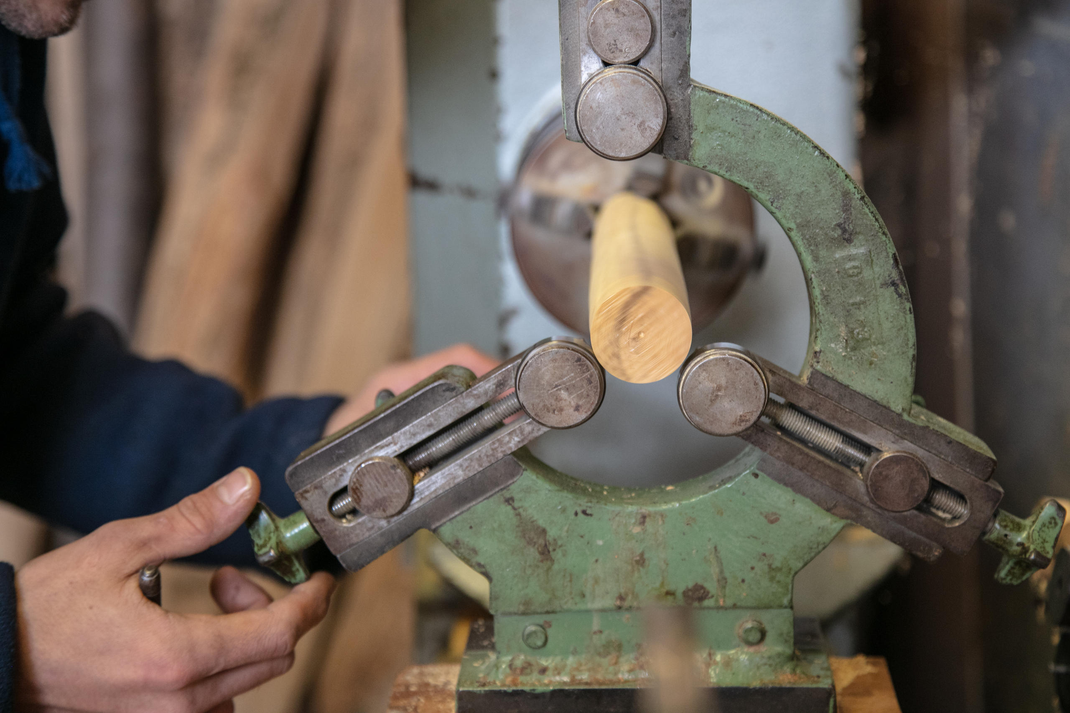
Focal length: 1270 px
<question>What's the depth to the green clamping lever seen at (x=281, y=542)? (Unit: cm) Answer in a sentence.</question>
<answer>The green clamping lever seen at (x=281, y=542) sits 81 centimetres from the camera.</answer>
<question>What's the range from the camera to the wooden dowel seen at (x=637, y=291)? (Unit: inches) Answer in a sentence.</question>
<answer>From the viewpoint of this photo, the wooden dowel seen at (x=637, y=291) is 28 inches away.</answer>
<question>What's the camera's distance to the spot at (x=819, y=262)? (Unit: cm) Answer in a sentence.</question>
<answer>In camera coordinates, the spot at (x=819, y=262) has a depth of 76 centimetres.</answer>
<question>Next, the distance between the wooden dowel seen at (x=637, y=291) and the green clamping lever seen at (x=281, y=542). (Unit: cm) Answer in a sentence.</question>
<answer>The distance separating the wooden dowel seen at (x=637, y=291) and the green clamping lever seen at (x=281, y=542) is roughly 29 centimetres.</answer>
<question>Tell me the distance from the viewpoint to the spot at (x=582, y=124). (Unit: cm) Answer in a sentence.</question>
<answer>In camera coordinates, the spot at (x=582, y=124) has a depth of 71 centimetres.</answer>
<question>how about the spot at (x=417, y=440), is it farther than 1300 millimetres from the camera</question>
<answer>no</answer>
